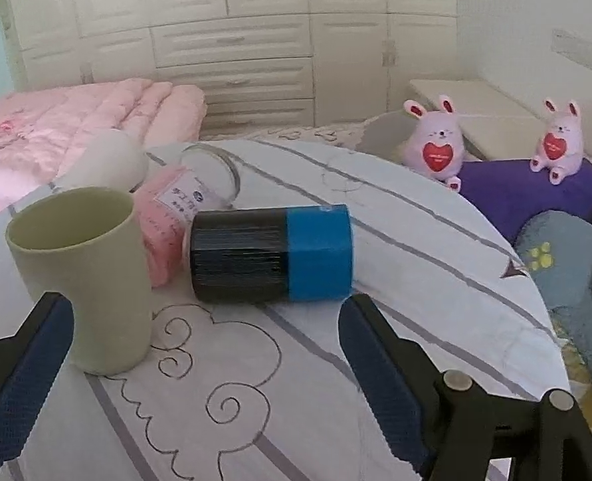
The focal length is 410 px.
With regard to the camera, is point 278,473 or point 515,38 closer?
point 278,473

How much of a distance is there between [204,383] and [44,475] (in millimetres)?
111

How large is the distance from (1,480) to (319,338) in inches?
8.45

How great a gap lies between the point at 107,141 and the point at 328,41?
1757 millimetres

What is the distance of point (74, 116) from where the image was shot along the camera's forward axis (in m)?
1.12

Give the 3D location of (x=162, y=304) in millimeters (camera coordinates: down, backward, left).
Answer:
(48, -286, 95)

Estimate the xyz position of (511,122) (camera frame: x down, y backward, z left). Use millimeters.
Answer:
(-381, -1276, -791)

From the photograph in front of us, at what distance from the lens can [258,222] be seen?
270 mm

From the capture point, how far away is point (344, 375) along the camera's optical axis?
241 mm

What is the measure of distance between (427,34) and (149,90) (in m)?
1.43

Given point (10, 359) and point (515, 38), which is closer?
point (10, 359)

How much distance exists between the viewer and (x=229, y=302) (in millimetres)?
290

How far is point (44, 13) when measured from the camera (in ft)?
5.27

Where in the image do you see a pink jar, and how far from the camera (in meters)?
[175, 214], 0.291 meters

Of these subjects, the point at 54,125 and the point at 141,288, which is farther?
the point at 54,125

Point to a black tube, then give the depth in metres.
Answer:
(270, 255), 0.260 metres

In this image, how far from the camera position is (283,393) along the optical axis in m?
0.23

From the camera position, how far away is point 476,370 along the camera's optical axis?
0.773 ft

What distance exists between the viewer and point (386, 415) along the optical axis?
88 millimetres
